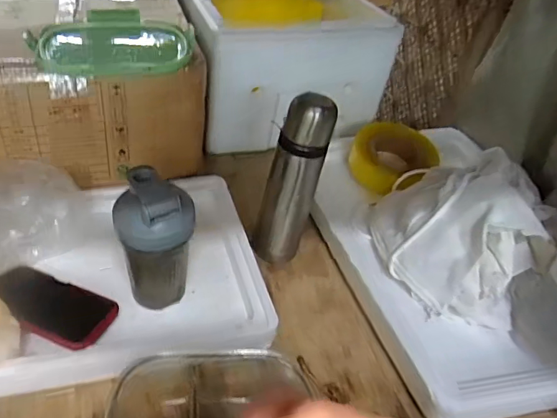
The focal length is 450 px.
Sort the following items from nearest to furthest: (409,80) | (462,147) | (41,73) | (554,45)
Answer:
(41,73) → (554,45) → (462,147) → (409,80)

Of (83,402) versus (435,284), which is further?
(435,284)

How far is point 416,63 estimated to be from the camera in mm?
1235

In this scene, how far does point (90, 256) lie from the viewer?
577 mm

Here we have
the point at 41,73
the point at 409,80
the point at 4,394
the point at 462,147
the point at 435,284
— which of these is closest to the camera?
the point at 4,394

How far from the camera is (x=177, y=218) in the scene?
47.6 cm

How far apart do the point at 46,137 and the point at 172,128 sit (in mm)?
180

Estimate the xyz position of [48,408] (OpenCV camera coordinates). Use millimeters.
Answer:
(-246, 213, 460)

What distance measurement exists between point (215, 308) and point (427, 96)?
855mm

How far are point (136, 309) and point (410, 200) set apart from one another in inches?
16.92

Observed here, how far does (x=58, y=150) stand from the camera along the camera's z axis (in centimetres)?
60.5

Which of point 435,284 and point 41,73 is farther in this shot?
point 435,284

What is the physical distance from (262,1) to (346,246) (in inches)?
24.47

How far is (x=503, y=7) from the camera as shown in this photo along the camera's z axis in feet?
3.12

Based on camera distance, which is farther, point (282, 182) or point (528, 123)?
point (528, 123)

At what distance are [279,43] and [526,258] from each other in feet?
1.62

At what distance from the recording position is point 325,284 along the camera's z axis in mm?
676

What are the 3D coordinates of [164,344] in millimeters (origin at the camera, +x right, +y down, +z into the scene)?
(-137, 161, 532)

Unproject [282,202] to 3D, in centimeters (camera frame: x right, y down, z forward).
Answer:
(0.2, -1.0, 63.5)

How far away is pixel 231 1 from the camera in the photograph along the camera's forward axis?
101.2 centimetres

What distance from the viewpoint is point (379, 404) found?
54.4 centimetres

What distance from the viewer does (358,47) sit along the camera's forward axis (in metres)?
0.87

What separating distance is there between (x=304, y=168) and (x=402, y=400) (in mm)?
289
